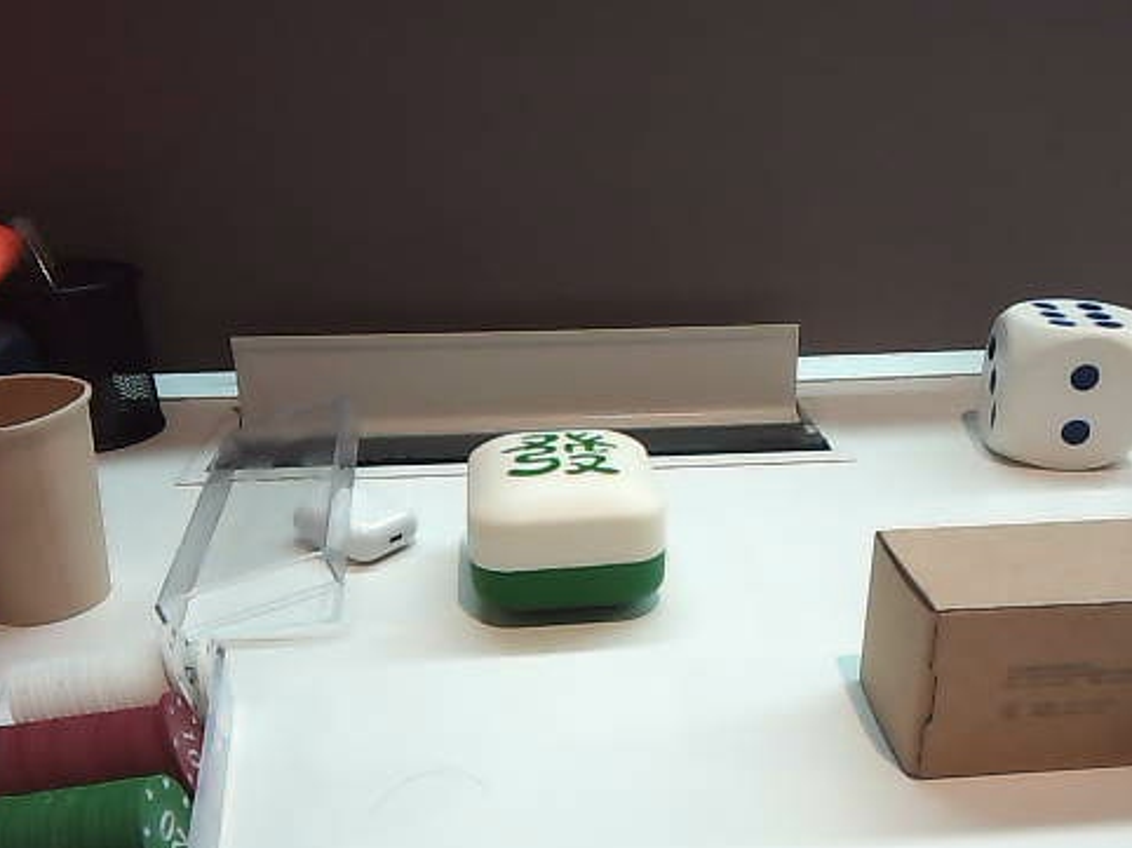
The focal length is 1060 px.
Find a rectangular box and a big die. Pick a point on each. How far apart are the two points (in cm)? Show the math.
Rectangular box: pixel (1104, 661), depth ≈ 36.1 cm
Big die: pixel (1072, 379), depth ≈ 60.2 cm
Offset in the image plane ≈ 16.3 cm
Depth offset = 60.2 − 36.1 = 24.1 cm
Total distance = √(offset in the image plane² + depth offset²) = √(16.3² + 24.1²) = 29.1 cm
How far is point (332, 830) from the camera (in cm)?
35.4
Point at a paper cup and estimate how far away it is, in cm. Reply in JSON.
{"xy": [8, 496], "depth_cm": 44.8}
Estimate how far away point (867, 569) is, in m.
0.516
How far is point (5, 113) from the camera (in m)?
0.638
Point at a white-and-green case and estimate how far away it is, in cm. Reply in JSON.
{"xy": [564, 520], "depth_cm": 45.0}
